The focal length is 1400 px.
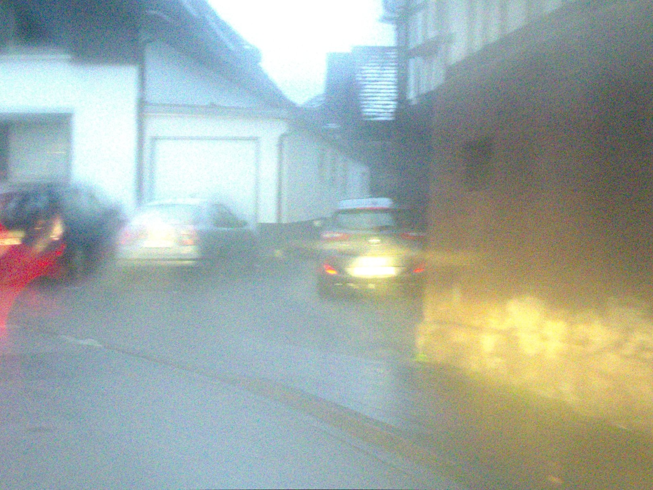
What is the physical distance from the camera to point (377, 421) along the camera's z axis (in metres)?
9.78

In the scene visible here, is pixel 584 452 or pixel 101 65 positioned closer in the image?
pixel 584 452

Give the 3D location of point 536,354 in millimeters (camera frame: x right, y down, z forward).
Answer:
(1580, 817, 10547)

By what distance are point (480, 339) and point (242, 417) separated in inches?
101

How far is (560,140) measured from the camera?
10.3 metres

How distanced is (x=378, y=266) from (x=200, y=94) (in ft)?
43.1

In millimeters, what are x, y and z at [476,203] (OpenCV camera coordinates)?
(1314, -359, 12239)

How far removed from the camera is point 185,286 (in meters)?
23.1

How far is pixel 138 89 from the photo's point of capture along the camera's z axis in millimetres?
28807

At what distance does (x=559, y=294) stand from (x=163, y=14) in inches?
763

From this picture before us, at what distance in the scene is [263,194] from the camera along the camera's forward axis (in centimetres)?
2854

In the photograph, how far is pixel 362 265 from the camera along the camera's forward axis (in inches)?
812

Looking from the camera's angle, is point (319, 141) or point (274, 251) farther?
point (319, 141)

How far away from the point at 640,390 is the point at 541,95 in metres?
2.75

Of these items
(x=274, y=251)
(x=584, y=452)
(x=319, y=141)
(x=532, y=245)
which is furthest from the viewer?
(x=319, y=141)

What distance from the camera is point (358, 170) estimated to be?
37.8m

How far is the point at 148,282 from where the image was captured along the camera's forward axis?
22789 millimetres

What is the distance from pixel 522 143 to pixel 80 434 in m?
4.13

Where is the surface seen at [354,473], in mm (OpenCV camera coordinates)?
(161, 1328, 8204)

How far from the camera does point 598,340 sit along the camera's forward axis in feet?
31.1

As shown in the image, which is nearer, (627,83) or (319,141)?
(627,83)

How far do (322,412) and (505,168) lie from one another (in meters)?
2.69

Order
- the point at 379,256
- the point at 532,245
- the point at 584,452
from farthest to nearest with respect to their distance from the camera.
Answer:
the point at 379,256 → the point at 532,245 → the point at 584,452
